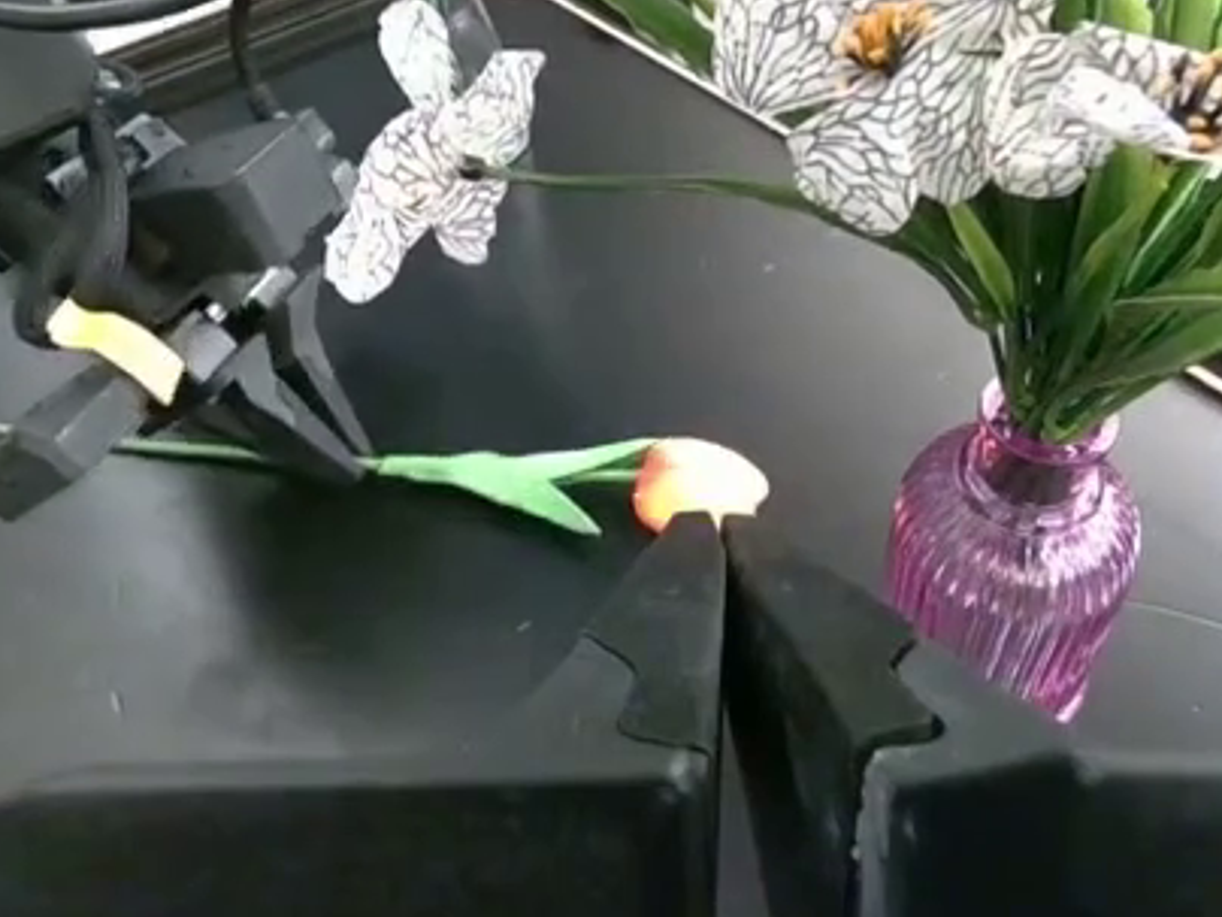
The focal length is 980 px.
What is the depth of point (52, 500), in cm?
39.9
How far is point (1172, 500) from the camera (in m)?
0.357
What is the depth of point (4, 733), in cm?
32.9
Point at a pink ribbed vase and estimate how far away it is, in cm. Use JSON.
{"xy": [1017, 519], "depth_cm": 22.2}
